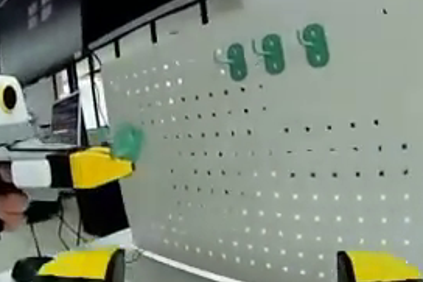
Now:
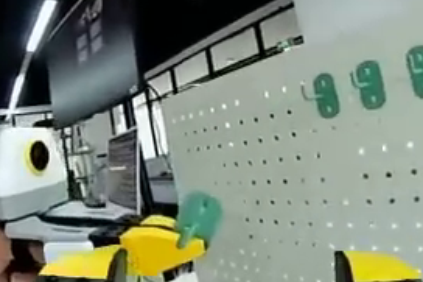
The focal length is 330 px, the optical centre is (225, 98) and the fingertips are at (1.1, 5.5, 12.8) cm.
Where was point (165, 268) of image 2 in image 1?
[101, 184]
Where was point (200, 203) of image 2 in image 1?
[129, 132]
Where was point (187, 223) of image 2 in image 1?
[119, 147]
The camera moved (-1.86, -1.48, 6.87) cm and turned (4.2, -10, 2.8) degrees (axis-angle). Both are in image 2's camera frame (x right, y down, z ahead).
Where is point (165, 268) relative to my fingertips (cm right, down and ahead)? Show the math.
In image 1: (101, 184)
Lens distortion: too large to triangulate
Estimated depth ≈ 17.1 cm
Right of the camera ≈ -3.5 cm
Down from the camera ≈ 9.9 cm
Offset = (right, down, depth) − fingertips = (-3.5, 9.9, 17.1) − (1.1, 5.5, 12.8) = (-4.6, 4.4, 4.3) cm
Between the fingers? no
